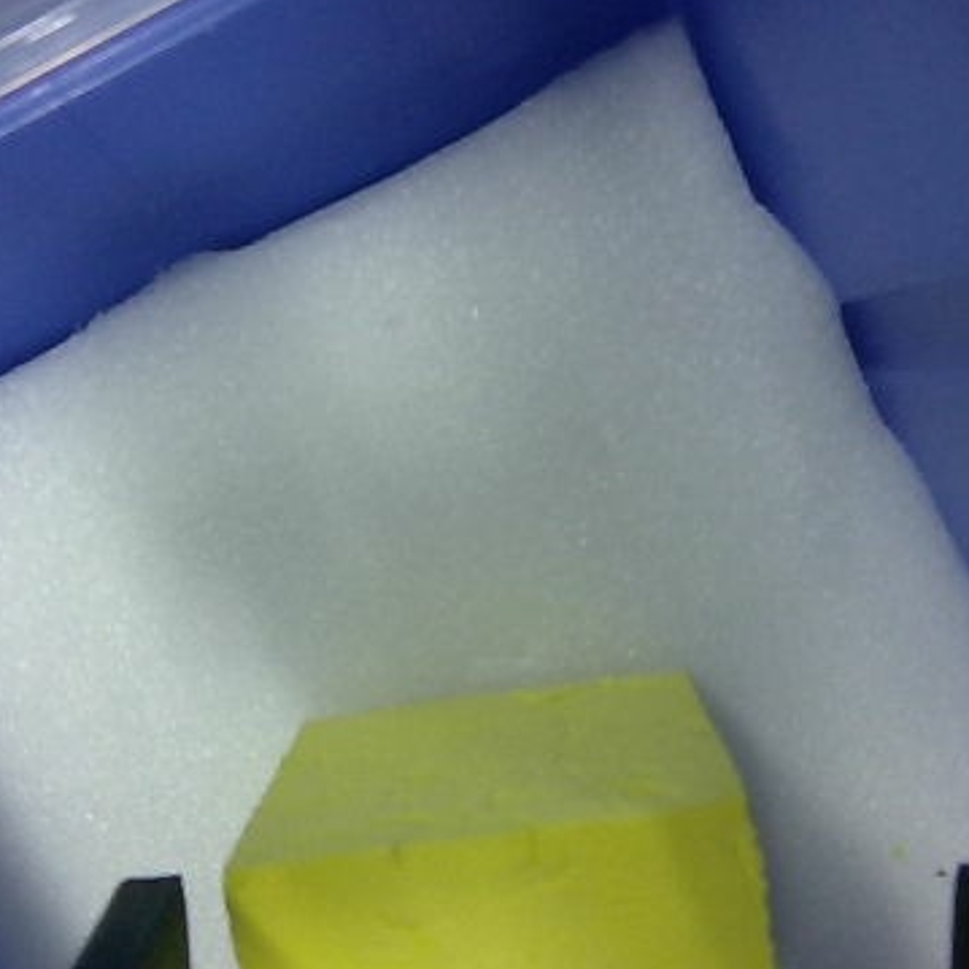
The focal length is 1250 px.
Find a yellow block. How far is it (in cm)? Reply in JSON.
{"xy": [500, 897], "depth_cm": 14.1}
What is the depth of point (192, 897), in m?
0.20
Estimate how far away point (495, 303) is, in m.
0.20
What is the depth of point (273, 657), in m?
0.20
